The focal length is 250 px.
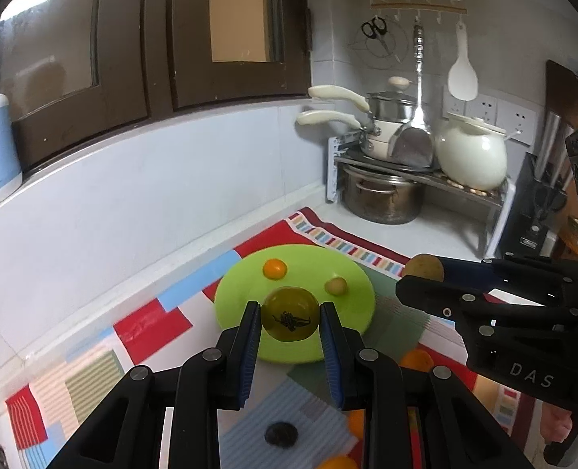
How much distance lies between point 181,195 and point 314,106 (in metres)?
0.34

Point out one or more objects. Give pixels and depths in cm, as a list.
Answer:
- pot rack [413,174]: 42.3 cm
- green plate [233,299]: 32.9 cm
- small pale fruit [336,286]: 33.2 cm
- small orange fruit [273,269]: 36.4 cm
- round olive-green fruit [291,314]: 10.8 cm

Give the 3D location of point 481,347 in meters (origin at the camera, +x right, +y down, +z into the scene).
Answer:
(0.072, 0.041, 0.064)

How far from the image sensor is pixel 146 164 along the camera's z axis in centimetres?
27.7

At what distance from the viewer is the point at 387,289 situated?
35.0 centimetres

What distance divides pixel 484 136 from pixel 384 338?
14.60 inches

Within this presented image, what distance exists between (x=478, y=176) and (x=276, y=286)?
40.1 cm

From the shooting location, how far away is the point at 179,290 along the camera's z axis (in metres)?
0.35

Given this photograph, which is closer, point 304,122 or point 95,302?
point 95,302

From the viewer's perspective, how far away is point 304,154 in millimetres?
511

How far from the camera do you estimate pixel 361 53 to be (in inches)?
18.40

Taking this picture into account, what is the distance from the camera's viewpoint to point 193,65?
0.32 m

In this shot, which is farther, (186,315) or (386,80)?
(386,80)

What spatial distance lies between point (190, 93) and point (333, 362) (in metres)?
0.42

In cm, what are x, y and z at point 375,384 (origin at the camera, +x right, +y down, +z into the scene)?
(2.7, 4.6, 6.2)

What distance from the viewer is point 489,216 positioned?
0.46 meters

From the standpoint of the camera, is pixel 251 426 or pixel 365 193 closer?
pixel 251 426

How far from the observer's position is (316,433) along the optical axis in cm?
18.4
